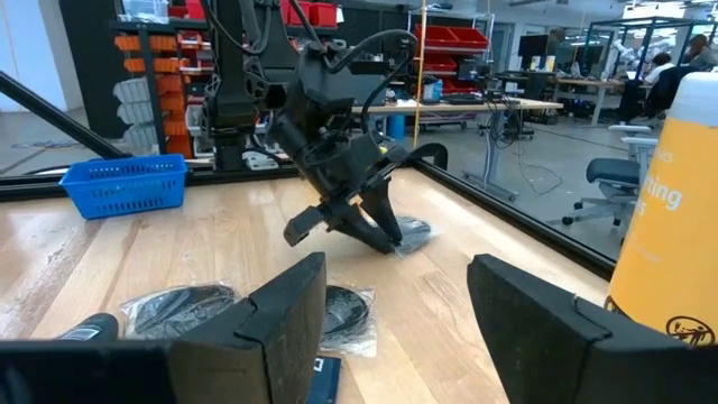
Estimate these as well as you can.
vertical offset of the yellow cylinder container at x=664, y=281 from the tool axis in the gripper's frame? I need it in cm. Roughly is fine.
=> down 8 centimeters
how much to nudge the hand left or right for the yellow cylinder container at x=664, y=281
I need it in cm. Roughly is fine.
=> right 19 centimeters
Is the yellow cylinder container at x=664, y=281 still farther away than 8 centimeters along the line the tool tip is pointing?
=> yes
